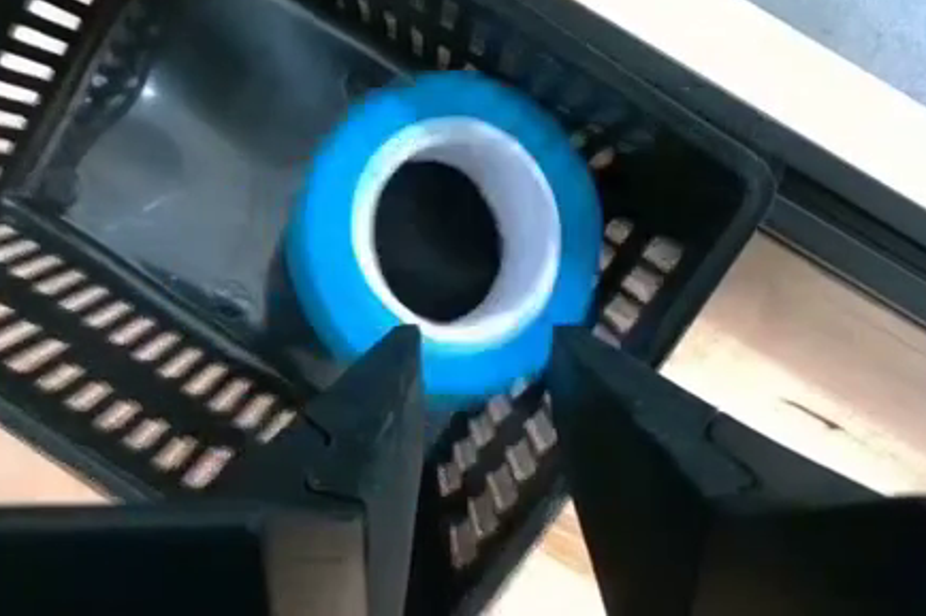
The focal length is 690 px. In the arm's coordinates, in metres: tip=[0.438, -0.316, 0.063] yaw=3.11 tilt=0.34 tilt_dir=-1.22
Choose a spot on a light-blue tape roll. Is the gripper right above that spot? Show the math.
Light-blue tape roll: at (449, 237)
Spot straight below the gripper: (500, 313)
Gap right in the picture ≈ -0.012 m
Gap up in the picture ≈ 0.015 m
Picture right, in the arm's axes = (cos(yaw), sin(yaw)) = (cos(3.11), sin(3.11)) = (-1.000, 0.032)
Picture up, in the arm's axes = (-sin(yaw), cos(yaw)) = (-0.032, -1.000)
Move = gap right × picture right + gap up × picture up = -0.012 × (-1.000, 0.032) + 0.015 × (-0.032, -1.000) = (0.012, -0.015) m
Target = tip + move = (0.438, -0.316) + (0.012, -0.015) = (0.450, -0.331) m
Length of the move = √(0.012² + (-0.015)²) = 0.019 m
Lined up (within 0.02 m)? 0.019 < 0.02, so yes
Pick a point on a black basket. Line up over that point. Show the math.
Black basket: at (11, 254)
Spot straight below the gripper: (500, 313)
Gap right in the picture ≈ -0.111 m
Gap up in the picture ≈ 0.010 m
Picture right, in the arm's axes = (cos(yaw), sin(yaw)) = (cos(3.11), sin(3.11)) = (-1.000, 0.032)
Picture up, in the arm's axes = (-sin(yaw), cos(yaw)) = (-0.032, -1.000)
Move = gap right × picture right + gap up × picture up = -0.111 × (-1.000, 0.032) + 0.010 × (-0.032, -1.000) = (0.111, -0.014) m
Target = tip + move = (0.438, -0.316) + (0.111, -0.014) = (0.549, -0.330) m
Length of the move = √(0.111² + (-0.014)²) = 0.112 m
Lined up already (within 0.02 m)? 0.112 ≥ 0.02, so no
